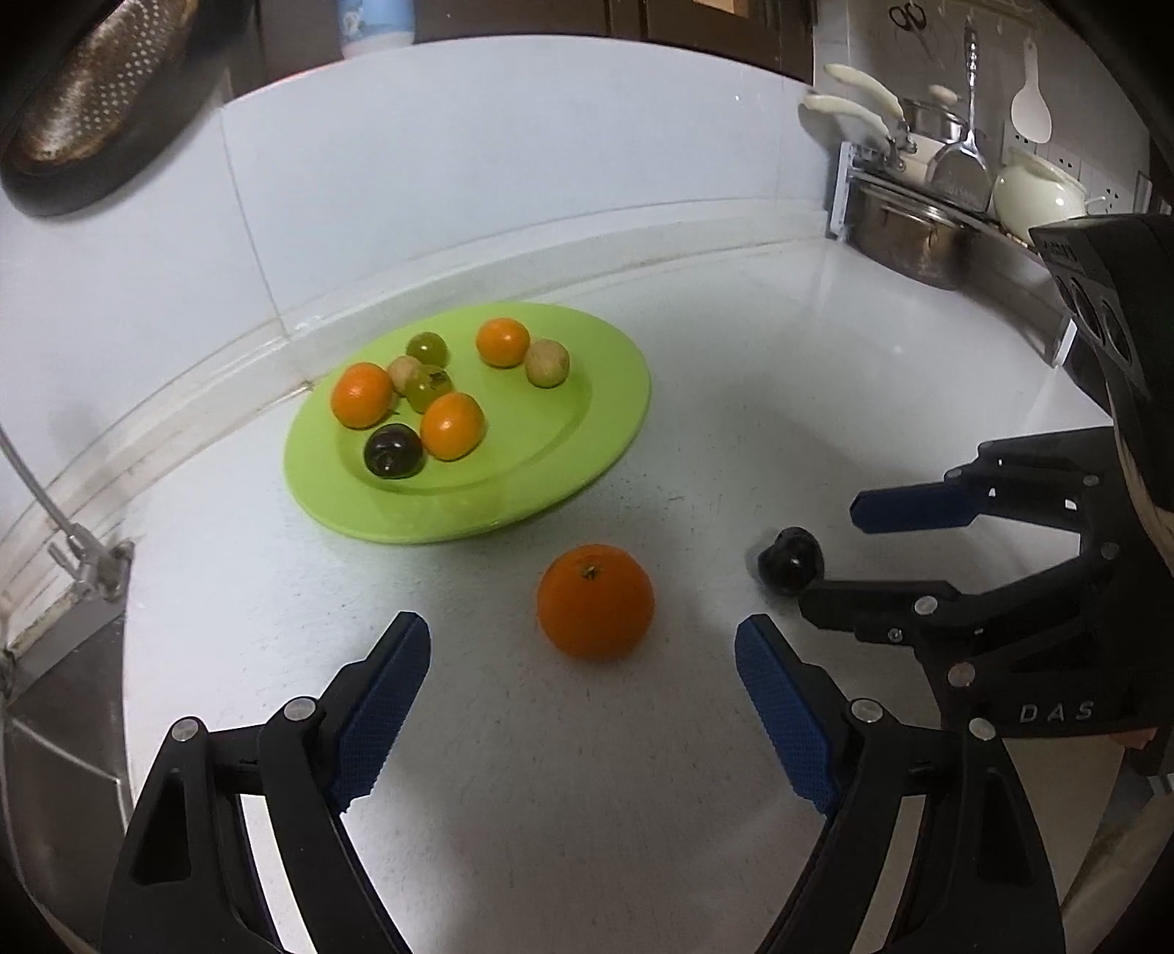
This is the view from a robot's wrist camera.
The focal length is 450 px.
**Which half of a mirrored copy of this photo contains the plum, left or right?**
left

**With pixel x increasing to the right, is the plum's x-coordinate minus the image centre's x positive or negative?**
positive

